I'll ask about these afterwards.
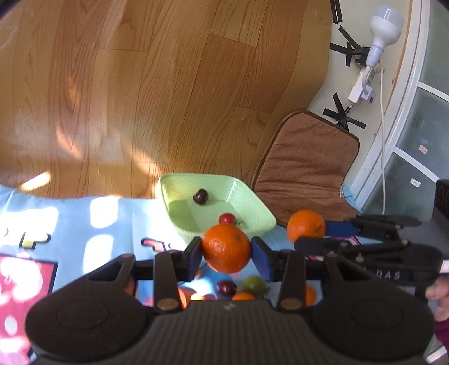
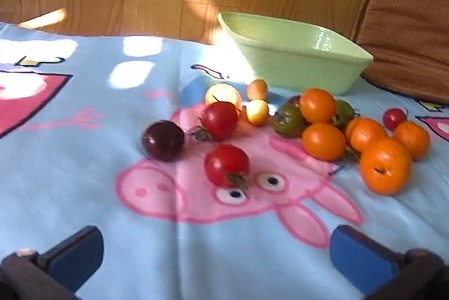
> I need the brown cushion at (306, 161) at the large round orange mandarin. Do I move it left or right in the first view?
left
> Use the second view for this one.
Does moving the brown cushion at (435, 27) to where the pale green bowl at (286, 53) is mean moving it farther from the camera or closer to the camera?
closer
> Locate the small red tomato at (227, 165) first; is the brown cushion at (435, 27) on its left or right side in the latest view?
right
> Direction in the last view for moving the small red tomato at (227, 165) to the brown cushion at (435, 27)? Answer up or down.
up
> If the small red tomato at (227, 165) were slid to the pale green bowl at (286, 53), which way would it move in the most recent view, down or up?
up
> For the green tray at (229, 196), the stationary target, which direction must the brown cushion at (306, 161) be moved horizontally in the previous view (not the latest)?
left
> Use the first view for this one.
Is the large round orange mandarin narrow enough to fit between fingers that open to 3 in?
yes
